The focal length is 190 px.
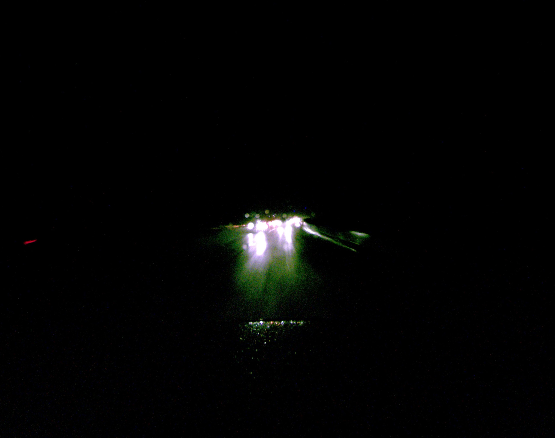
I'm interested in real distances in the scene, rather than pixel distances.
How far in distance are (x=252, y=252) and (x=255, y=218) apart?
5.09m

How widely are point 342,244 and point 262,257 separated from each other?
4.53 metres

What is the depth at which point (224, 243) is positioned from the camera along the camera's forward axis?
14.3 meters

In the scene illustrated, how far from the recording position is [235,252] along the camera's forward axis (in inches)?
407

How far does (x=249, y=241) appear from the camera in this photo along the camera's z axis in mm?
15373

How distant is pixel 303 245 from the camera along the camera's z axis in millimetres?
11499

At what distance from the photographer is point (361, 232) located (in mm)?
9496

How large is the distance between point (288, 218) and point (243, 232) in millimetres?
20577

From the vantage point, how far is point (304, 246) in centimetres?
1112

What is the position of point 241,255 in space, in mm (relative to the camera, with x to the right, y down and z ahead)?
(-1762, 1633, 9174)

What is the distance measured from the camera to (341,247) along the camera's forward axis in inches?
414

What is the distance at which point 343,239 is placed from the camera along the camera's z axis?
10598 millimetres

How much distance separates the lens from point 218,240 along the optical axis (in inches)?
663

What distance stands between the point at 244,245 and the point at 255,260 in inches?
200

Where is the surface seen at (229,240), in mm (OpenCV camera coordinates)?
(-4103, 1628, 16200)

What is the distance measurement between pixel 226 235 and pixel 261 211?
17974 mm

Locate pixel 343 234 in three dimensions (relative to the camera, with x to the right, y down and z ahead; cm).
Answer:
(359, 74, 1072)
